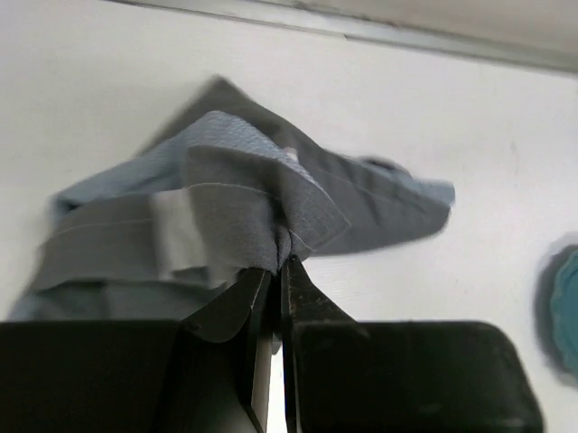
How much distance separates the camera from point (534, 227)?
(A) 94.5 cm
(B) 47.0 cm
(B)
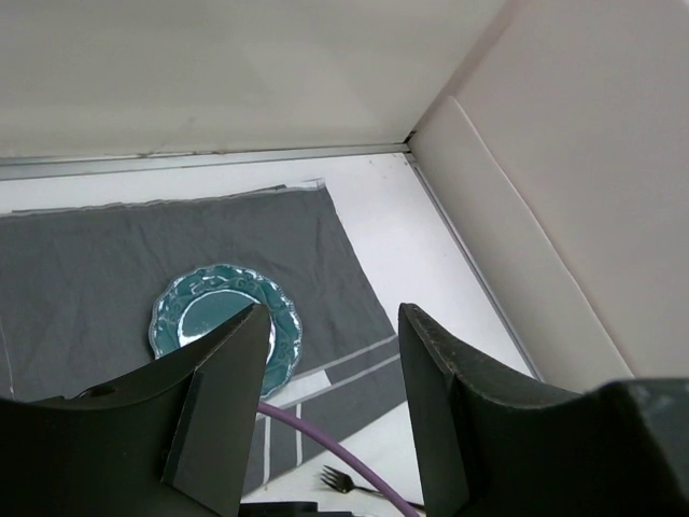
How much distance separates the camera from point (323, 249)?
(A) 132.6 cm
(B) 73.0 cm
(B)
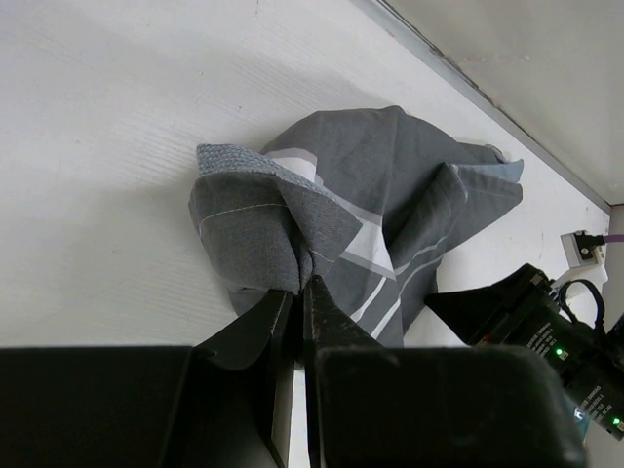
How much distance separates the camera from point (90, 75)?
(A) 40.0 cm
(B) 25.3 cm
(B)
